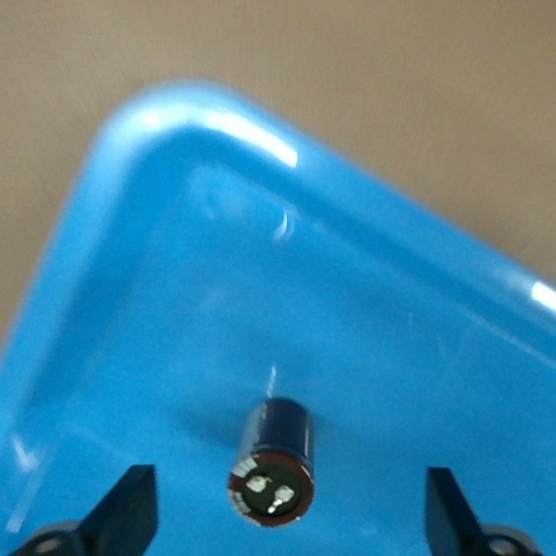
Between the blue tray and the capacitor, which is further from where the shot was taken? Reply in plain English.
=> From the camera's viewpoint, the farther of the capacitor and the blue tray is the blue tray.
In the real world, how wide is the capacitor (centimetres)? Reply in plain English.
=> The width of the capacitor is 2.7cm.
Could you work out the distance between the capacitor at pixel (270, 487) and the blue tray at pixel (228, 268) (centimetres)? Reply in plain English.
=> As the crow flies, the capacitor at pixel (270, 487) to the blue tray at pixel (228, 268) is 8.6cm.
